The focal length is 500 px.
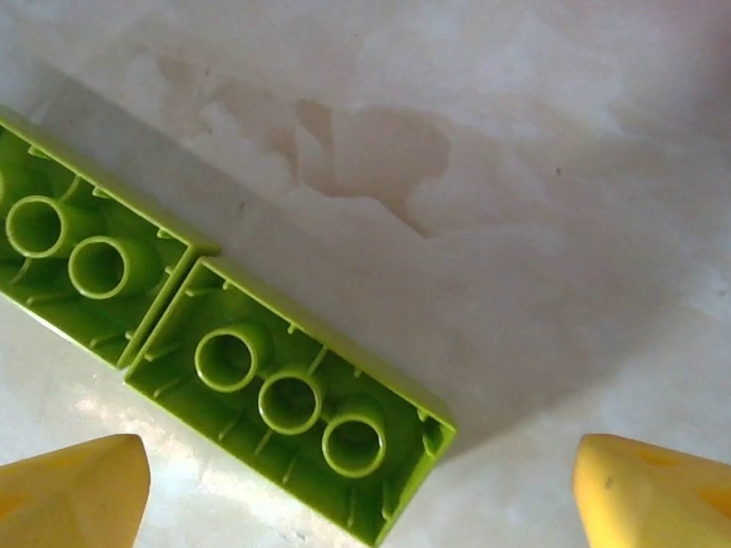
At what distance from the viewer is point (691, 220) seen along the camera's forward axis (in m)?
0.120

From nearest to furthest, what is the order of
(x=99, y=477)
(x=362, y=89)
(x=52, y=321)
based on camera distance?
(x=99, y=477) < (x=52, y=321) < (x=362, y=89)

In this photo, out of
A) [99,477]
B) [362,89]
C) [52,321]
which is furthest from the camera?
[362,89]

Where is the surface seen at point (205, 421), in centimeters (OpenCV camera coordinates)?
(-3.6, 3.3, 10.9)

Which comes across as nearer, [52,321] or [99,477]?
[99,477]

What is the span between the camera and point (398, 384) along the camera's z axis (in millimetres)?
108

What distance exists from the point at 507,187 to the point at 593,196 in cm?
2.1

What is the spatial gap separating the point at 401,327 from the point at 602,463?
5.3 centimetres

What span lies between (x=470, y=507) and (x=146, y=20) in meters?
0.146

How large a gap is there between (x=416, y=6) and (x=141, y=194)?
8.2 cm

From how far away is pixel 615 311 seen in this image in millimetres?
121

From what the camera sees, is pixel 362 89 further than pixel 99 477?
Yes

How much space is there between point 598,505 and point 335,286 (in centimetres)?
7.1

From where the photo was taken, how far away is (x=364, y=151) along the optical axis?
121 mm

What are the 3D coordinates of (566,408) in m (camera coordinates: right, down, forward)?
(0.049, 0.033, 0.122)

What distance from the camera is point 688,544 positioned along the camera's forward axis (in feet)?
0.213

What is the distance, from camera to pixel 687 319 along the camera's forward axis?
12.0 cm

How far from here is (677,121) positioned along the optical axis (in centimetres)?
11.9

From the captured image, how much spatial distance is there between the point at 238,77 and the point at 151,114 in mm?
24

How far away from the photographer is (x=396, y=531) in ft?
0.404

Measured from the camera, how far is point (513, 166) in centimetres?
12.0

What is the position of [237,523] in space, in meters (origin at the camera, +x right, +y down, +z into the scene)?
(-0.033, 0.063, 0.124)

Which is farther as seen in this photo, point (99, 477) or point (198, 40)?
point (198, 40)
